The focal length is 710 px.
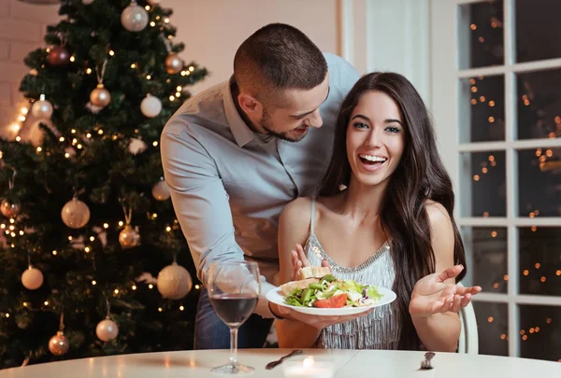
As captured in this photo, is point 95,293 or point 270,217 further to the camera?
point 95,293

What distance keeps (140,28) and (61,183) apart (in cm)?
78

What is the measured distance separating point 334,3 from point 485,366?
259cm

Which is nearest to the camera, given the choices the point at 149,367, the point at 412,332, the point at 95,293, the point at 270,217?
the point at 149,367

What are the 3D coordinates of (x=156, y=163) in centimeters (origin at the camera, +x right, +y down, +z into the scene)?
(-54, -11, 308)

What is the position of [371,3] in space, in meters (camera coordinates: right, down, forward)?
(0.46, -0.94, 3.56)

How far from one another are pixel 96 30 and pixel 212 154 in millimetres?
1236

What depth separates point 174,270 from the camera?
3.07 m

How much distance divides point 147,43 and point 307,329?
175 cm

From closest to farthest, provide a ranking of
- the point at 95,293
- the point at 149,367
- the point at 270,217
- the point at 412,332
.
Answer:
the point at 149,367
the point at 412,332
the point at 270,217
the point at 95,293

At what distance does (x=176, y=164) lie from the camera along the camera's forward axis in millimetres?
2266

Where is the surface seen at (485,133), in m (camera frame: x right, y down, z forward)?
(1.00, -0.27, 3.46)

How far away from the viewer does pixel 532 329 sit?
3352 mm

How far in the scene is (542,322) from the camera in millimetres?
3330

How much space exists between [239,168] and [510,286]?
1709 millimetres

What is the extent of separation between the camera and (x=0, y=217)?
3.24 meters

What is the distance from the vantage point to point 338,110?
7.75ft

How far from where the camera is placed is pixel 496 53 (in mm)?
3436

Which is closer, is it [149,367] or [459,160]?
[149,367]

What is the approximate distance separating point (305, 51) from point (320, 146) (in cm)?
44

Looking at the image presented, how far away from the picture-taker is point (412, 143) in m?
2.09

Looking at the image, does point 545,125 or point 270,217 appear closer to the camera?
point 270,217

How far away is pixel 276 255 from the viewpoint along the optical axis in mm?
2436
